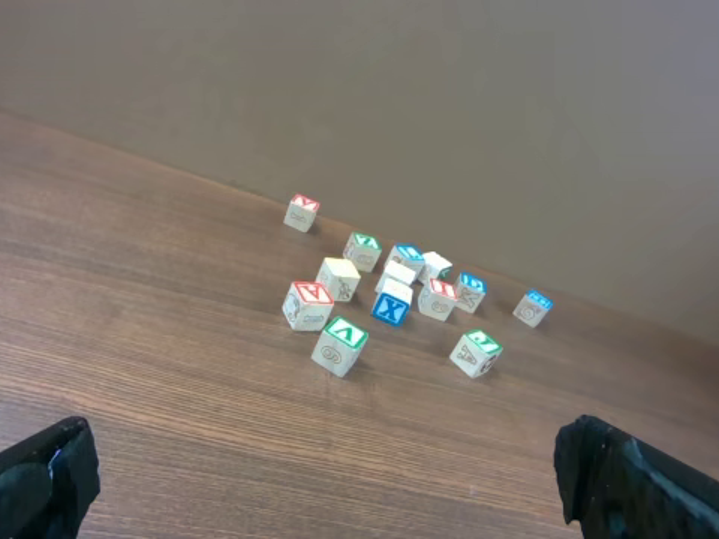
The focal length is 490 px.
[request] Quick one: the spot at (9, 195) or the spot at (463, 66), which is farther out from the camera? Use a full sentence.
[reply] Of the pair the spot at (463, 66) and the spot at (9, 195), the one farther out is the spot at (463, 66).
[request] Quick one: the spot at (584, 385) or the spot at (493, 165), which is farther out from the camera? Use a full sentence.
[reply] Of the pair the spot at (493, 165) and the spot at (584, 385), the one farther out is the spot at (493, 165).
[request] I'd like the distance from the camera to the spot at (204, 77). Measure in inches. Use a full sentence.
[reply] The camera is separated from the spot at (204, 77) by 21.1 inches.
[request] How far does the spot at (652, 26) lie from the point of view of this shot in inches? Use a full sentence.
[reply] The spot at (652, 26) has a depth from the camera of 21.1 inches.
[request] Work out how far the spot at (107, 117) is from the camera's viewpoint. Measure in inches. Use a full sentence.
[reply] The distance between the lens and the spot at (107, 117) is 21.7 inches.
